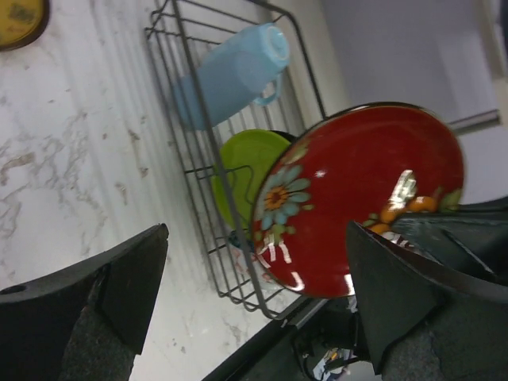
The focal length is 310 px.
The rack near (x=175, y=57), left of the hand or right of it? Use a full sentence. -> To center on the rack near (x=175, y=57), the arm must translate left.
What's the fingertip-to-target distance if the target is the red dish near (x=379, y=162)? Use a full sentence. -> The red dish near (x=379, y=162) is located 114 millimeters from the end effector's fingertips.
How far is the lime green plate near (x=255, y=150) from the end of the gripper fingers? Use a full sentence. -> The distance separating the lime green plate near (x=255, y=150) from the fingertips is 259 millimeters.
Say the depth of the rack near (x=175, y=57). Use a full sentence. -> Looking through the camera, the rack near (x=175, y=57) is about 451 millimeters away.
